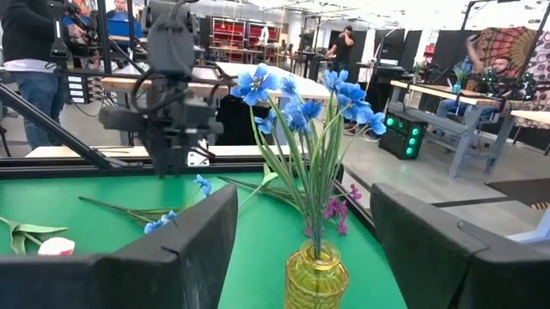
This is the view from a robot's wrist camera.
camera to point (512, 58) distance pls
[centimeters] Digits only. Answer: 311.6
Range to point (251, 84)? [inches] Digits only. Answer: 9.8
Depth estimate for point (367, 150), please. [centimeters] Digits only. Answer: 338.2
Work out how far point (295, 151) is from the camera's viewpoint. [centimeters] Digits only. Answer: 30.8
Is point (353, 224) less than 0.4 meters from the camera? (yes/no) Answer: no
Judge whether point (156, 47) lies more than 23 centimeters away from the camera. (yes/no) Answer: yes
